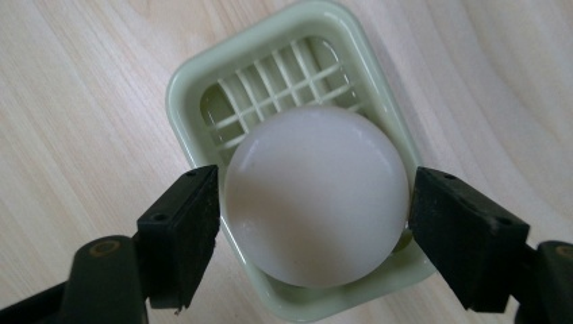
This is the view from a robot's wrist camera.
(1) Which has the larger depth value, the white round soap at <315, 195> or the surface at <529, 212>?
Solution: My answer is the surface at <529, 212>.
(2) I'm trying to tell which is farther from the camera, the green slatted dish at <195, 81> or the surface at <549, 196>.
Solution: Looks like the surface at <549, 196>.
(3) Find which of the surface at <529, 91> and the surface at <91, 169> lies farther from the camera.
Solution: The more distant is the surface at <91, 169>.
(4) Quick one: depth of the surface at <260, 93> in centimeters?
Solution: The camera is 12.8 cm from the surface at <260, 93>.
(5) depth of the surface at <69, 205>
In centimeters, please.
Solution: It's roughly 16.4 cm from the lens.
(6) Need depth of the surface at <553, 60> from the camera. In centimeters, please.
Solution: Estimated at 13.2 cm.
